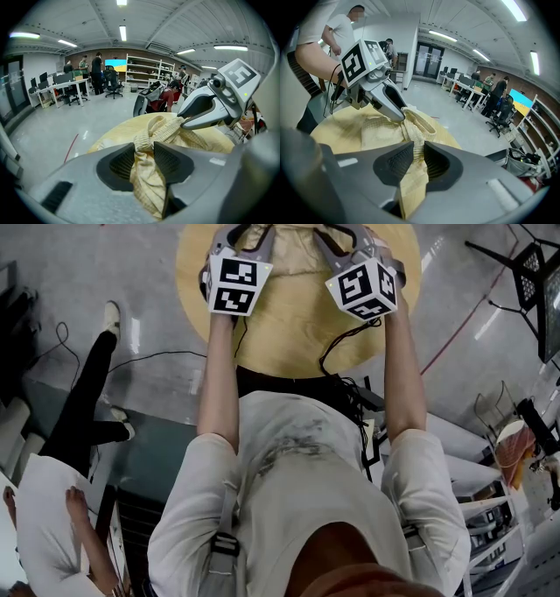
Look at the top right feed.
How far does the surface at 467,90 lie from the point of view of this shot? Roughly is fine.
The camera is 2.5 m from the surface at 467,90.
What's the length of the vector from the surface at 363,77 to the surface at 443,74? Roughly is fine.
Approximately 5.0 m.
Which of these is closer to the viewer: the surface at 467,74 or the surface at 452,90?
The surface at 452,90 is closer.
